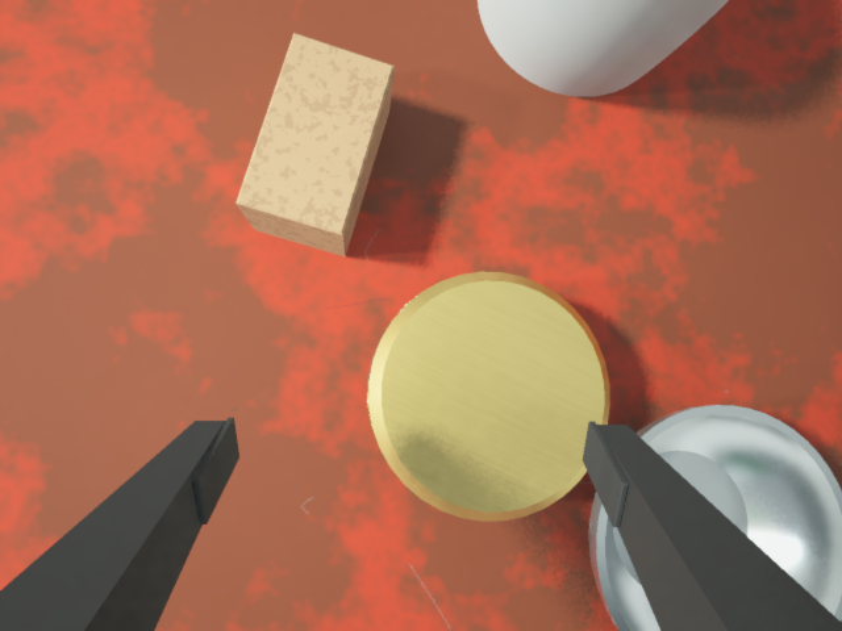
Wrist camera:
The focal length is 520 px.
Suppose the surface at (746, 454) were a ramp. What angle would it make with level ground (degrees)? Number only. 49
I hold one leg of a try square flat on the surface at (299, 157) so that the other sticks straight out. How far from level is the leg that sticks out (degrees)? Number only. 90
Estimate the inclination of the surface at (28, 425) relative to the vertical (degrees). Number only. 90
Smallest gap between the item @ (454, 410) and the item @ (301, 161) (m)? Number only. 0.032
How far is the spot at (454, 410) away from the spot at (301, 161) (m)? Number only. 0.099
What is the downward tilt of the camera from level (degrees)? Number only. 80
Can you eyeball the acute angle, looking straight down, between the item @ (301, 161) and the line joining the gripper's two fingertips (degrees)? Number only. 75
